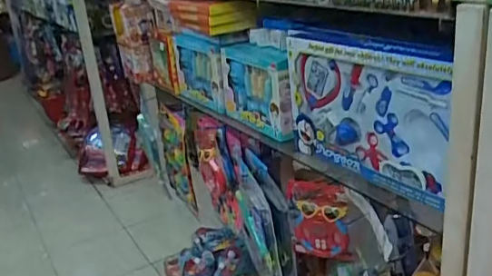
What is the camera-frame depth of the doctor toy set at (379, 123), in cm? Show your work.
Edge pixels: (289, 37), (442, 208)
True size across the line of sight ≈ 43.1 cm
Size in the image = √((442 - 289)² + (208 - 37)²) = 229 px
Focal length ≈ 510 px
Depth = focal length · true size / size in the image = 510 · 43.1 / 229 = 96.0 cm
